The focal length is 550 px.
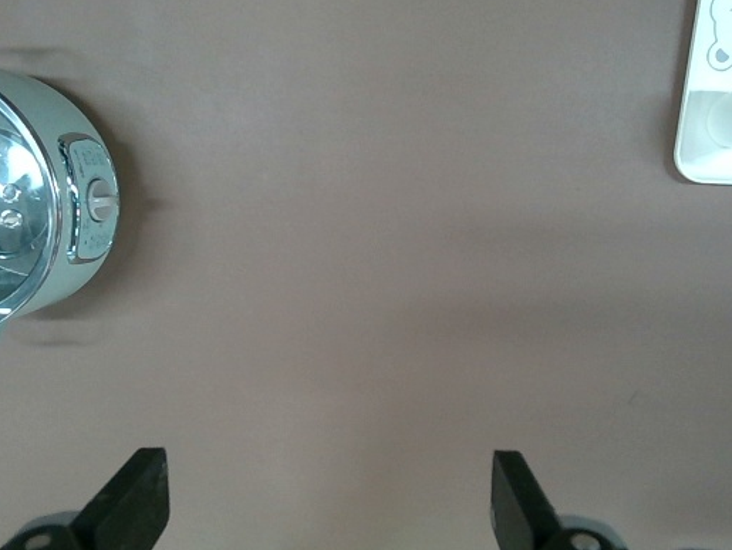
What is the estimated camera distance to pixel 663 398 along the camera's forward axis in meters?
0.651

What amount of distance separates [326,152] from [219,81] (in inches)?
5.26

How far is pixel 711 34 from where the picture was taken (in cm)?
56.5

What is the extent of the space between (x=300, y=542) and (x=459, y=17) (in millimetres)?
639

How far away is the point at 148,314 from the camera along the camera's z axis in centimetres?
62.9

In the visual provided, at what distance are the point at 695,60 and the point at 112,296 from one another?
681mm

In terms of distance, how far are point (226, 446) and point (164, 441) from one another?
7.5cm

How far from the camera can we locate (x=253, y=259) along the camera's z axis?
61.6 centimetres

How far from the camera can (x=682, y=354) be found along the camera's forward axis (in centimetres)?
64.0

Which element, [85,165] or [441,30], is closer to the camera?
[85,165]

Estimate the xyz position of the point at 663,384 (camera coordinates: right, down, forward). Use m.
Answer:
(0.350, 0.129, 0.648)

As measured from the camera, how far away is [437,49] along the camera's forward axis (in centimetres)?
57.0

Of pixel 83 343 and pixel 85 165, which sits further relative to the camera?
pixel 83 343

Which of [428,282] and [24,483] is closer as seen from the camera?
[428,282]

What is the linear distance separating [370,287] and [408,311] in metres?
0.052

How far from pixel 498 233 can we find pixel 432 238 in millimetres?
73

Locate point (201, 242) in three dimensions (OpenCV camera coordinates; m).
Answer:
(-0.183, -0.036, 0.612)

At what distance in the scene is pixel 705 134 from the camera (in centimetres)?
58.6

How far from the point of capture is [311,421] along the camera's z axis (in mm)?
656

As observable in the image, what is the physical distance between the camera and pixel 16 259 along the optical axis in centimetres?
54.7

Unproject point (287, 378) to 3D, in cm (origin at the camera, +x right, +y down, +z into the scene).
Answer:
(-9.1, 12.1, 64.4)

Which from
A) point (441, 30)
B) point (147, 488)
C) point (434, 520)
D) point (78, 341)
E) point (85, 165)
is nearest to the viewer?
point (147, 488)

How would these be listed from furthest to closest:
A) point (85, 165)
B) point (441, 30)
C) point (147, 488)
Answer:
point (441, 30) > point (85, 165) > point (147, 488)
